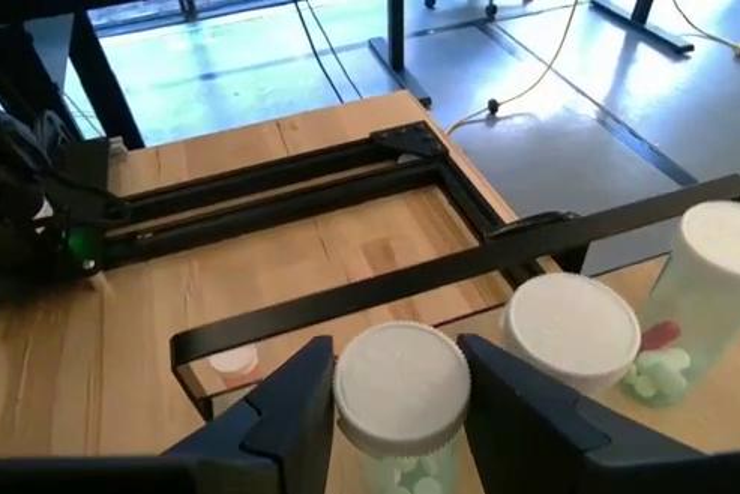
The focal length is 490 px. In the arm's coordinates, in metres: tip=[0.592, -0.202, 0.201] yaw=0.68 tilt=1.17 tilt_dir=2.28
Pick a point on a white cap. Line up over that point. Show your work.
White cap: at (401, 376)
Spot straight below the gripper: (404, 353)
Gap right in the picture ≈ -0.001 m
Gap up in the picture ≈ -0.014 m
Picture right, in the arm's axes = (cos(yaw), sin(yaw)) = (cos(0.68), sin(0.68)) = (0.778, 0.629)
Picture up, in the arm's axes = (-sin(yaw), cos(yaw)) = (-0.629, 0.778)
Move = gap right × picture right + gap up × picture up = -0.001 × (0.778, 0.629) + (-0.014) × (-0.629, 0.778) = (0.008, -0.012) m
Target = tip + move = (0.592, -0.202) + (0.008, -0.012) = (0.600, -0.214) m
Distance to move = √(0.008² + (-0.012)²) = 0.014 m
Already lined up (within 0.02 m)? 0.014 < 0.02, so yes
